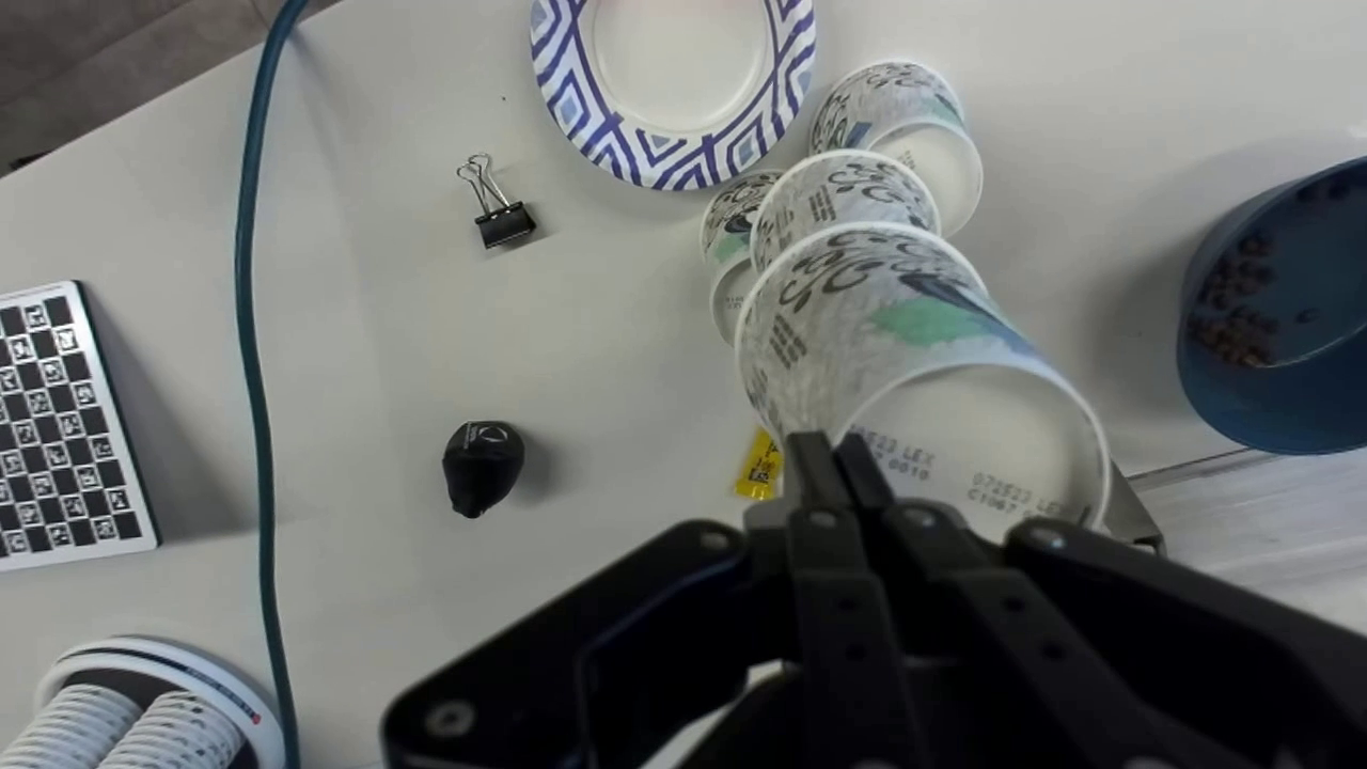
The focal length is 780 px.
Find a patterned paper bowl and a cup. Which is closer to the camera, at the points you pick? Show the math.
Patterned paper bowl: at (671, 78), depth ≈ 45.5 cm
Cup: at (890, 113), depth ≈ 36.4 cm
Comparison: 36.4 < 45.5
Closer: cup
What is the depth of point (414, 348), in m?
0.56
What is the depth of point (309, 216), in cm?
51.8
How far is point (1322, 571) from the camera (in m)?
0.48
